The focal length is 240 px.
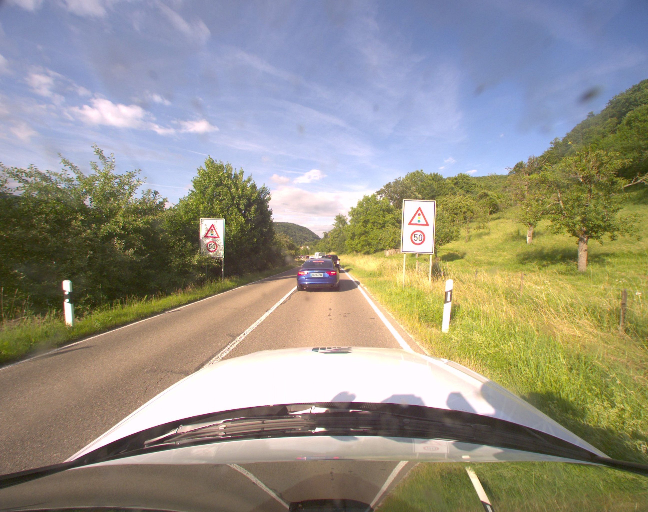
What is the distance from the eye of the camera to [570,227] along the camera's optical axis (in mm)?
10686

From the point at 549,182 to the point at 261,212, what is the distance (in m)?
17.6

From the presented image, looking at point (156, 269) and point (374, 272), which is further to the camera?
point (374, 272)

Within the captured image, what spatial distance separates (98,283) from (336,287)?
8032 millimetres

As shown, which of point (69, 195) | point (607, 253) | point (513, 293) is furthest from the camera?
point (607, 253)

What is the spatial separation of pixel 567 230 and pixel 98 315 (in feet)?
56.3

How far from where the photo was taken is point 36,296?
6.12 metres

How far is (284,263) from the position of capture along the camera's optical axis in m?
35.9

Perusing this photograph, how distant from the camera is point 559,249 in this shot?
50.9ft

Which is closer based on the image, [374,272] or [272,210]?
[374,272]

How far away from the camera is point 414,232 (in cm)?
927

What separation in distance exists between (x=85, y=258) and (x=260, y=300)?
17.3 ft

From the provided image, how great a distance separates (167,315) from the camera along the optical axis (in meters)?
6.36

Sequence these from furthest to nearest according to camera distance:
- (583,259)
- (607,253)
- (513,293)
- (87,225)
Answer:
(607,253) > (583,259) > (87,225) > (513,293)

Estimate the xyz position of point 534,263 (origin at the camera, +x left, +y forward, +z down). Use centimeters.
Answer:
(-1237, 1455, 53)

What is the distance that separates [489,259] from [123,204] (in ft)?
70.2

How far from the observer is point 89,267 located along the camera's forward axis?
24.7 feet

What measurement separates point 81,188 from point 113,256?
296 centimetres

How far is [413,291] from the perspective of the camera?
7.85 meters

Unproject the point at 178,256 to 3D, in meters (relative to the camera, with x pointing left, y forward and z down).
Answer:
(6.92, 11.18, 0.07)

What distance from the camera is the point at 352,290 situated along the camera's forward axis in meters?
10.4

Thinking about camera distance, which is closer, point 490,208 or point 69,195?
point 69,195

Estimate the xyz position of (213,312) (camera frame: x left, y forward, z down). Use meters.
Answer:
(3.08, 6.51, 1.53)
